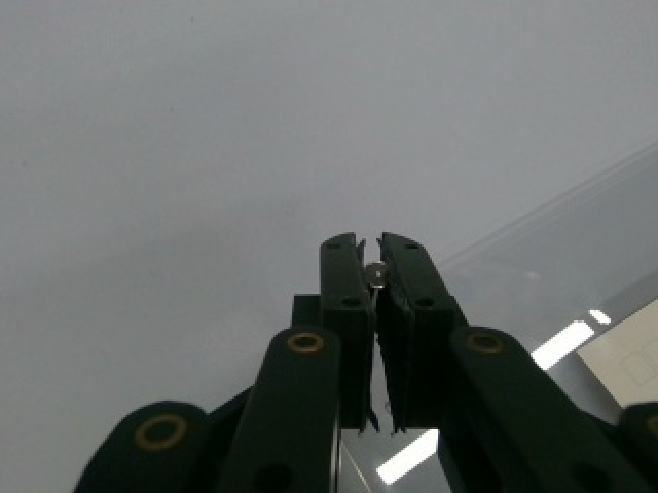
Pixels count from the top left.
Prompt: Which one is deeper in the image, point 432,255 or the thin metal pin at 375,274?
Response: Point 432,255

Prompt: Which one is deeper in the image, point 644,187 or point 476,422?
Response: Point 644,187

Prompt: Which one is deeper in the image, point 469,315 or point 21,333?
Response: Point 469,315

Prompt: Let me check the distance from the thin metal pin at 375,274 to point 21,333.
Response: 113 mm

